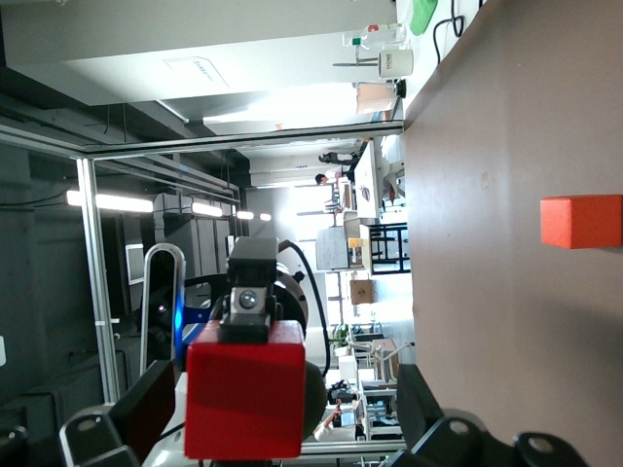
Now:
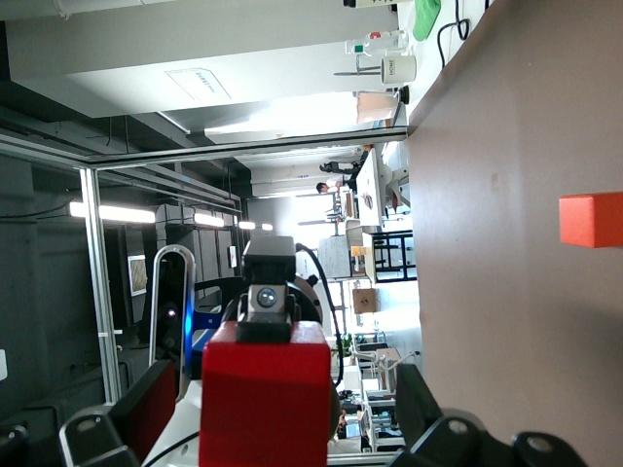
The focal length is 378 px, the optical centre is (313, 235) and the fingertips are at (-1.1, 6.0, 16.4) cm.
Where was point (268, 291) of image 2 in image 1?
[249, 293]
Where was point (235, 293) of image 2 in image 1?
[222, 291]
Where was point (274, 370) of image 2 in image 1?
[249, 367]
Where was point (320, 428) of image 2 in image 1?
[295, 422]
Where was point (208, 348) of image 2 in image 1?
[193, 348]
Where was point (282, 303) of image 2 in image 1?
[263, 304]
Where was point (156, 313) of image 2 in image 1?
[147, 310]
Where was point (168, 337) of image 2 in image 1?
[160, 331]
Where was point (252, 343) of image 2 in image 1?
[233, 344]
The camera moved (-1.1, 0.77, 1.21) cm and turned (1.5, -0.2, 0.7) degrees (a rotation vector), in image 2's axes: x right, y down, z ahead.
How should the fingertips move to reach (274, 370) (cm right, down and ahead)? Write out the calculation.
Same point in image 1: (249, 367)
Lens distortion: small
Corrected for the turn = (249, 367) rotated by (-1.5, 0.2, -0.7) degrees = (251, 379)
Parallax in x = 251 − 274 = -23 px
Pixels from centre = 251 − 313 = -62 px
Depth = (focal length × move right − pixels from centre × move ahead) / parallax = (378 × (-1.1) − (-62) × 1.21) / (-23) = (-415.8 − (-75.02)) / (-23) = -340.78 / (-23) = 14.8 cm
Right of the camera = (x − centre x) × depth / focal length = (274 − 313) × 14.8 / 378 = -1.5 cm
Down from the camera = (y − centre y) × depth / focal length = (370 − 235) × 14.8 / 378 = 5.3 cm
From the fingertips = (right, down, depth) − fingertips = (-1.5, 5.3, 14.8) − (-1.1, 6.0, 16.4) = (-0.4, -0.7, -1.6) cm
If I closed now, would that point be between the fingertips? yes
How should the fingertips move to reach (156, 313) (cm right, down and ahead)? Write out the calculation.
Same point in image 1: (147, 310)
Lens distortion: small
Corrected for the turn = (147, 310) rotated by (-1.5, 0.2, -0.7) degrees = (149, 322)
Parallax in y = 322 − 313 = 9 px, too small to triangulate
Depth by eye ≈ 28.7 cm
Right of the camera ≈ -12.1 cm
Down from the camera ≈ 6.0 cm
From the fingertips = (right, down, depth) − fingertips = (-12.1, 6.0, 28.7) − (-1.1, 6.0, 16.4) = (-11.0, 0.0, 12.3) cm
If I closed now, would that point be between the fingertips? no
